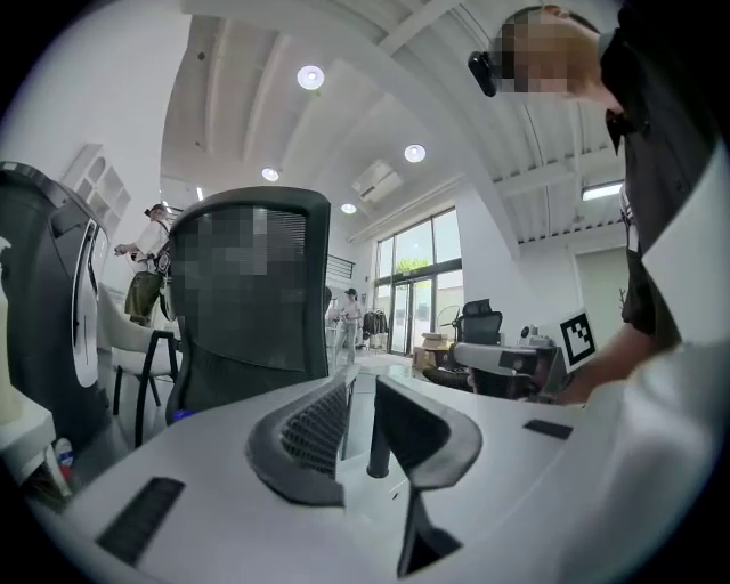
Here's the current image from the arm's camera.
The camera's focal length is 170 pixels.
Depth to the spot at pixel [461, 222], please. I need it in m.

roughly 3.83 m

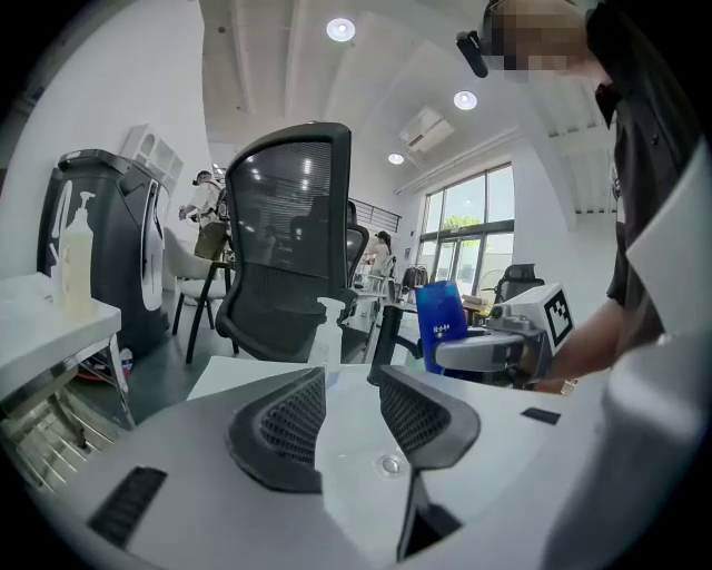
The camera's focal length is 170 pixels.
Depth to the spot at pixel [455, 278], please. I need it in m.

roughly 4.24 m

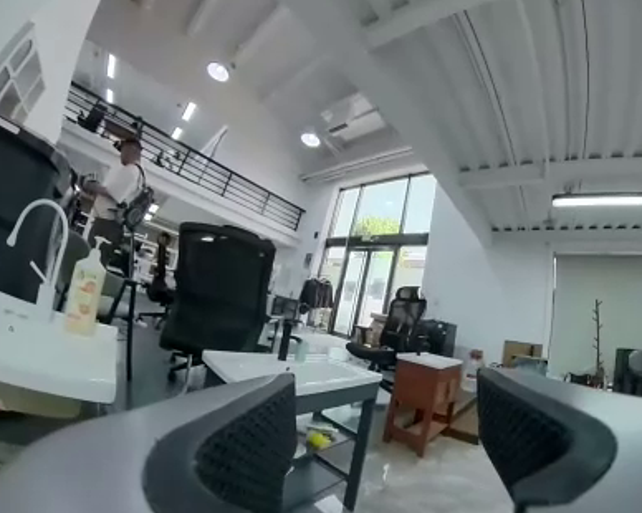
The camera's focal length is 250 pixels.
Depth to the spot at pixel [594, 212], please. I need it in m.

roughly 2.07 m

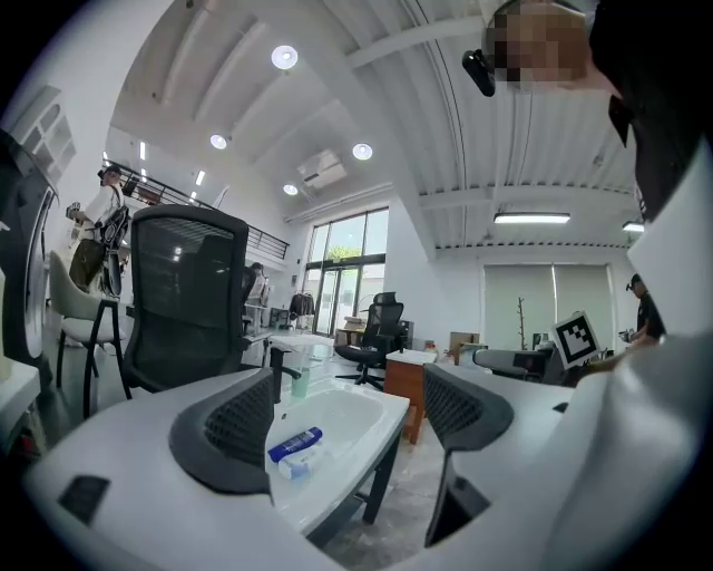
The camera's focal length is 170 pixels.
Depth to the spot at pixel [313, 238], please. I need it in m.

roughly 6.52 m

